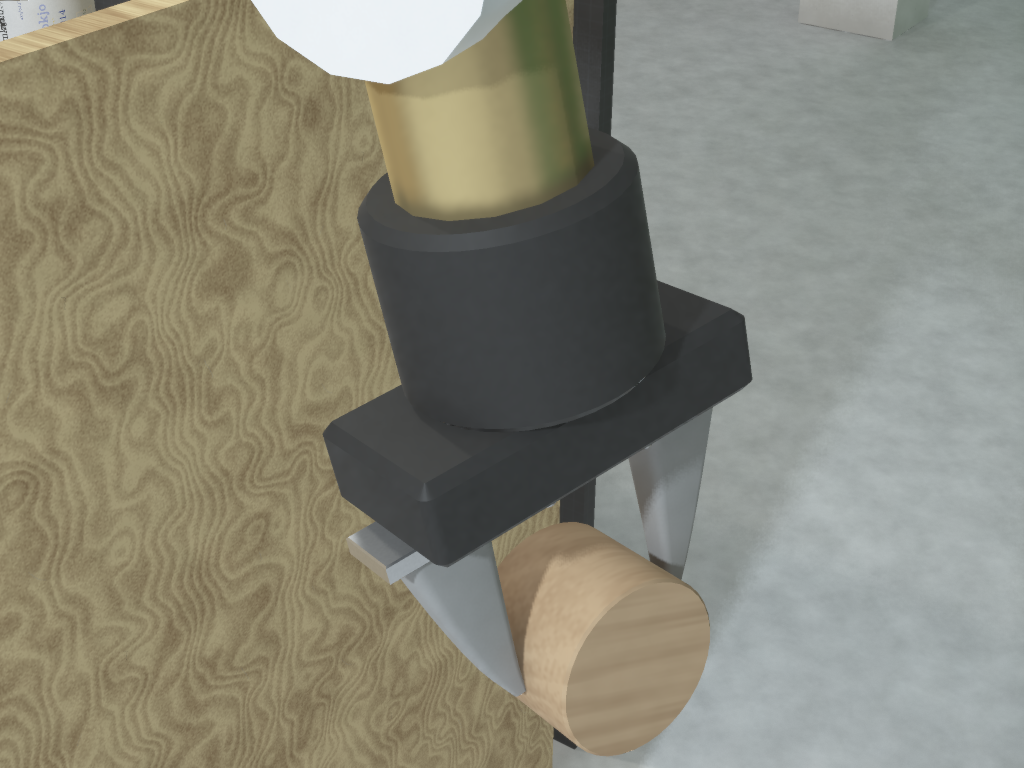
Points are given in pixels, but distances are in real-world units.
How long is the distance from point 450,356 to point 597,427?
0.153 feet

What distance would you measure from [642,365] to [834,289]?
213.0 cm

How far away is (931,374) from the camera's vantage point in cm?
219.4

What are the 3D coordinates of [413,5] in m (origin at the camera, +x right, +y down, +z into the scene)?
(-0.021, -0.079, 0.303)

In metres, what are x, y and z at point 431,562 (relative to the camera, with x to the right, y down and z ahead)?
(-0.021, 0.047, 0.379)

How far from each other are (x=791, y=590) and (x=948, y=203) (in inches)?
48.82

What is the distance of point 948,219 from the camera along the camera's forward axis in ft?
8.762

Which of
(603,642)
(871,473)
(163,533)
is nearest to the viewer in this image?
(603,642)

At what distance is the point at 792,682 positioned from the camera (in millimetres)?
1618

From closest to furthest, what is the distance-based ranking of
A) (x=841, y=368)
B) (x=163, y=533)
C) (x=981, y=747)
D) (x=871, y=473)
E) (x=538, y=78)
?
1. (x=538, y=78)
2. (x=163, y=533)
3. (x=981, y=747)
4. (x=871, y=473)
5. (x=841, y=368)

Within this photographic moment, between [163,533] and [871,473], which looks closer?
[163,533]

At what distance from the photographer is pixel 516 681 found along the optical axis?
418 millimetres

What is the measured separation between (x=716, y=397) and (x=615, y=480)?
1.559 meters

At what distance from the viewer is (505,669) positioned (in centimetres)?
41.3

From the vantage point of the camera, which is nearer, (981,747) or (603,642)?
(603,642)

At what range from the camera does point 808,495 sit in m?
1.924

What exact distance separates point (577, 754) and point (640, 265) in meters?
1.238

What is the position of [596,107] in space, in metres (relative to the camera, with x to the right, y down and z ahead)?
(0.068, -0.222, 1.161)

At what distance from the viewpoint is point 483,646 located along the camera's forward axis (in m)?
0.404

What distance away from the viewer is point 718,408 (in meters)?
2.108

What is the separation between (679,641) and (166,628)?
1.256 feet

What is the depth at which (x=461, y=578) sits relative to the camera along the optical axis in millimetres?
388
